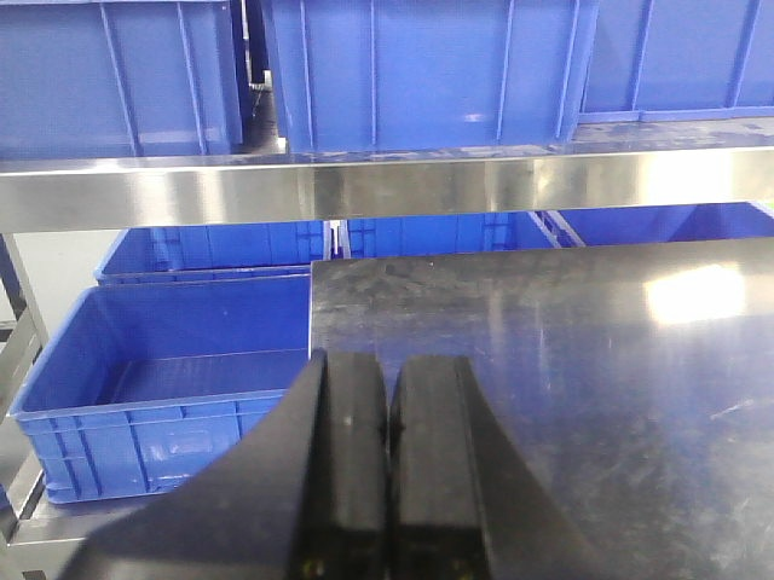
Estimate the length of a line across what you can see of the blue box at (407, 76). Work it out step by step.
True size ~ 31.9 cm
Edges: (272, 76), (584, 76)
Size in pixels = 584 - 272 = 312 px
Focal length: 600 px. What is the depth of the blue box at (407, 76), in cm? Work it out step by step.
Distance from the camera = focal length * true size / size in pixels = 600 * 31.9 / 312 = 61.3 cm
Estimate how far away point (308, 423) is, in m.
0.089
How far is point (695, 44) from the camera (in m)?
0.714
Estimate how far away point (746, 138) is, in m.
0.640
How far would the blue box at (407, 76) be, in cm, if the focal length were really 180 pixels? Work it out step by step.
Distance from the camera = focal length * true size / size in pixels = 180 * 31.9 / 312 = 18.4 cm
